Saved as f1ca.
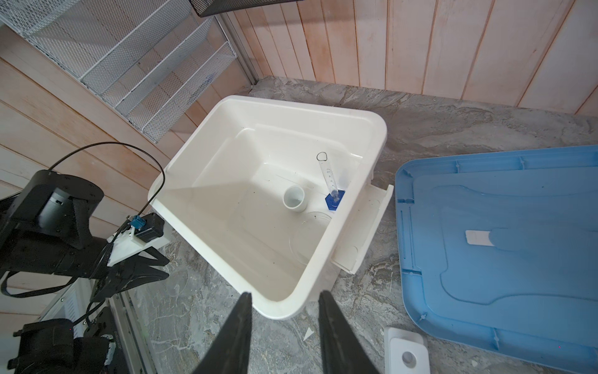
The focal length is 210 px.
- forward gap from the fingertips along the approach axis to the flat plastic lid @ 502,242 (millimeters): 147
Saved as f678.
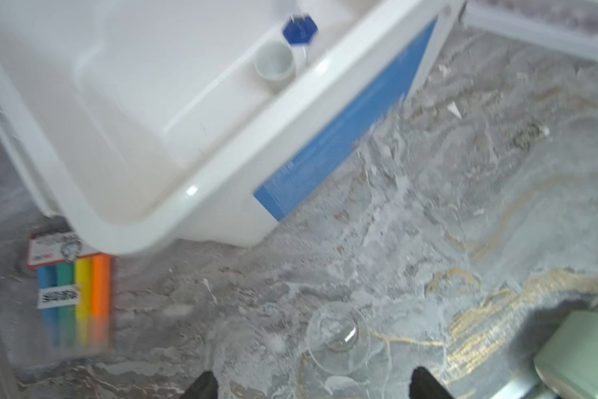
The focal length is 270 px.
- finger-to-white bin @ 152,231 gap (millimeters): 93
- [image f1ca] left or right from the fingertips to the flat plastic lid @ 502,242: right
